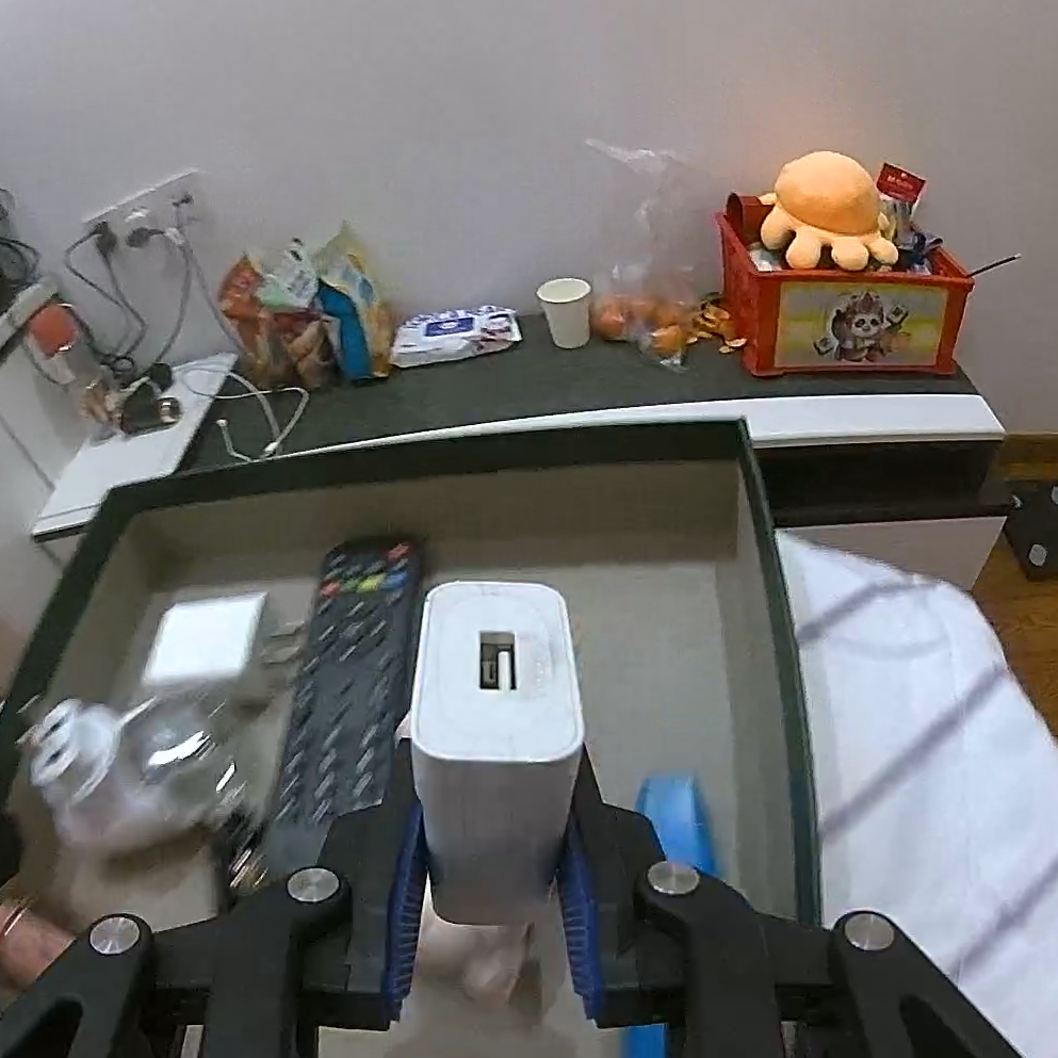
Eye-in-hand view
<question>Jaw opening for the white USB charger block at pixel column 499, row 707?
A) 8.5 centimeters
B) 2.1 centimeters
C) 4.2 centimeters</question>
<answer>B)</answer>
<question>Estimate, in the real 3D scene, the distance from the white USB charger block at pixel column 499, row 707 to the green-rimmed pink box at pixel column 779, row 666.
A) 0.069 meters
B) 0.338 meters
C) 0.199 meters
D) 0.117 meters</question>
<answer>D)</answer>
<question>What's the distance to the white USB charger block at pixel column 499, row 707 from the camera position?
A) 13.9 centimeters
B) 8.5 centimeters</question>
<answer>B)</answer>
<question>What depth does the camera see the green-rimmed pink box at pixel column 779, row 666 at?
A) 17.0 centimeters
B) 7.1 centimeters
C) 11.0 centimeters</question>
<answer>A)</answer>
